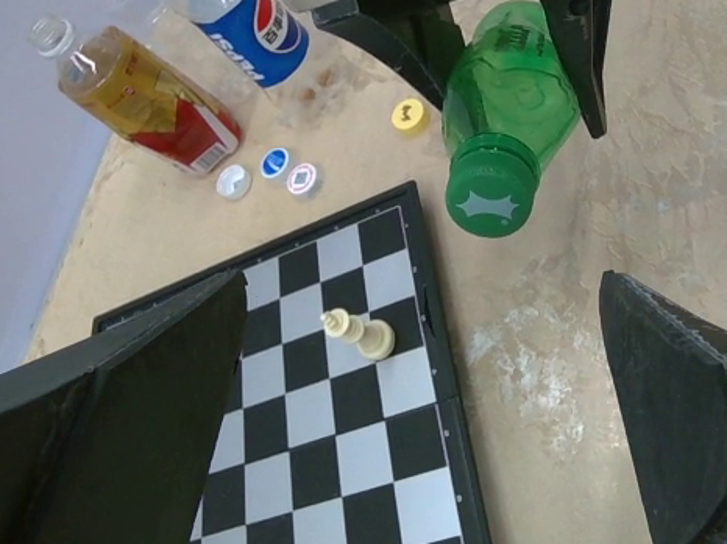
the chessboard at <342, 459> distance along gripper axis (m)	0.04
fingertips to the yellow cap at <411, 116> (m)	0.35
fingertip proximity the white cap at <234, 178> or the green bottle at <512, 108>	green bottle
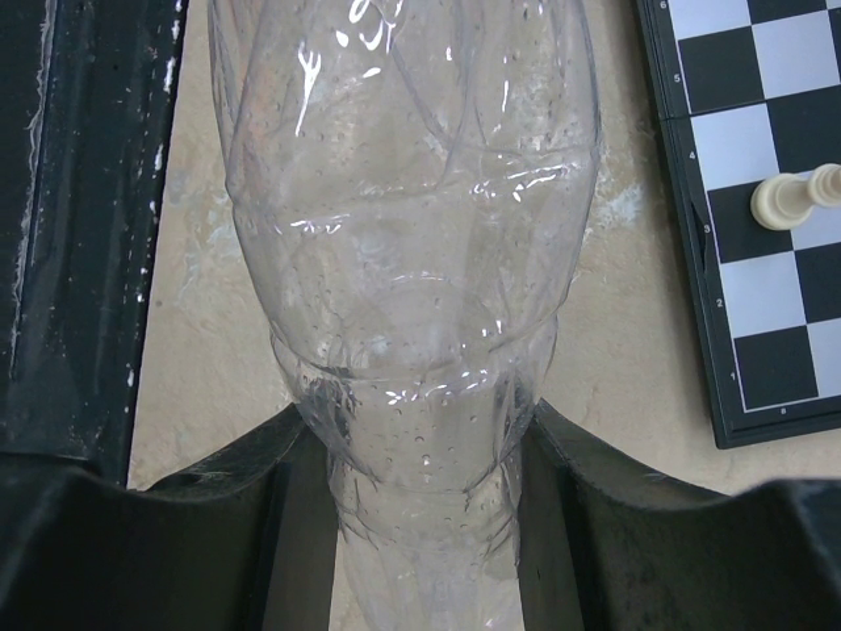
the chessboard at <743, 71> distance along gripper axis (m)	0.16
